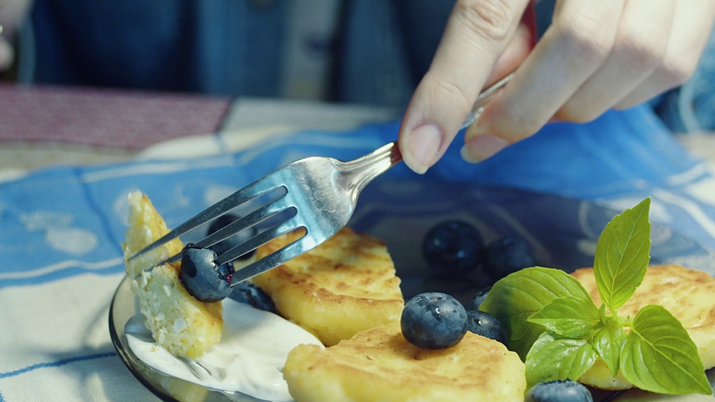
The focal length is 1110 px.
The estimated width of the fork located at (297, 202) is 26 mm.
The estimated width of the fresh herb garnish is 59 mm.
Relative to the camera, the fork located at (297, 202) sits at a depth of 336 mm.
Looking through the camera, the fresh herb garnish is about 310 mm away.
